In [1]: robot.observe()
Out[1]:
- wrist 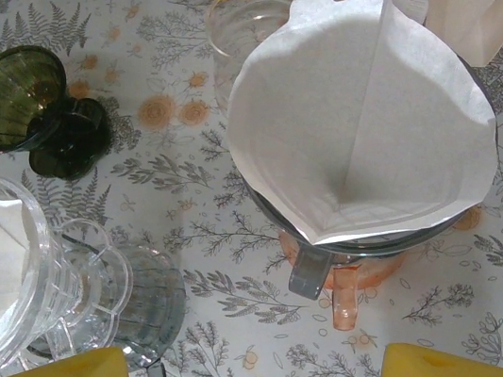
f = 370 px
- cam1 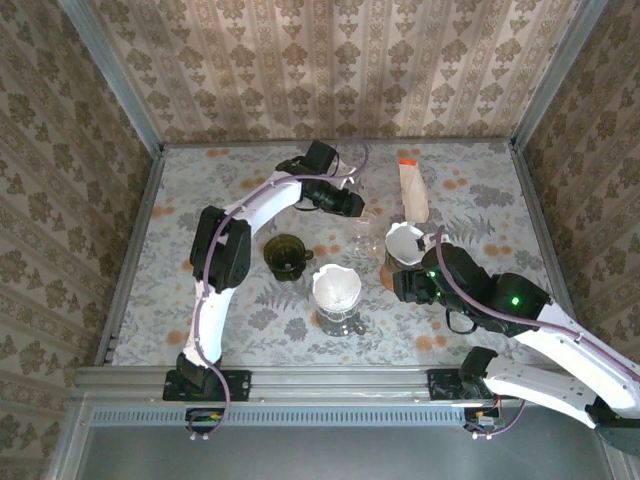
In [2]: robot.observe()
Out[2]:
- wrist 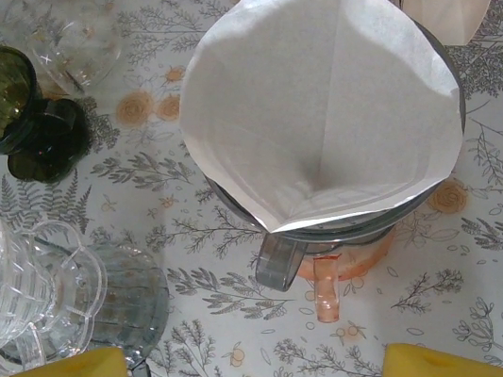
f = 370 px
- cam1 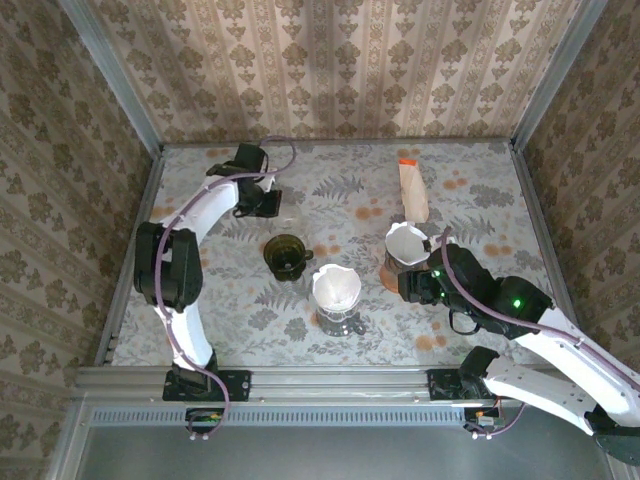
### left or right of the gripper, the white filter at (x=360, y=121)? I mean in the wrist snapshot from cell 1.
right

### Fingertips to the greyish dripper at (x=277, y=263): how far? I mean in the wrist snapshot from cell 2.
roughly 6.0 centimetres

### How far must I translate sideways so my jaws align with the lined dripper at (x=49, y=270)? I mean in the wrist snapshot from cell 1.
left by 8.8 centimetres

